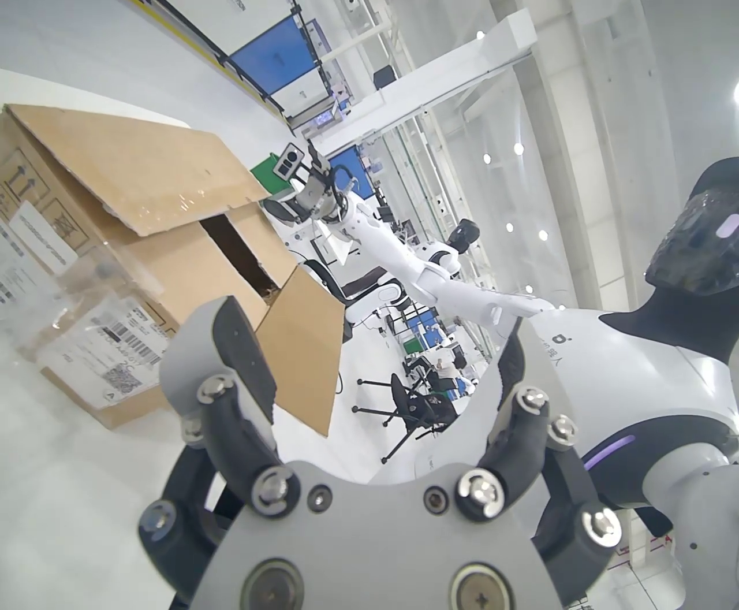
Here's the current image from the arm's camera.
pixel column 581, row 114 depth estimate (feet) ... 12.5
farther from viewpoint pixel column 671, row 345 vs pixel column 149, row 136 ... pixel column 671, row 345
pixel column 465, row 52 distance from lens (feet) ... 13.5
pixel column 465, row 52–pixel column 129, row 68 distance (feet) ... 15.2
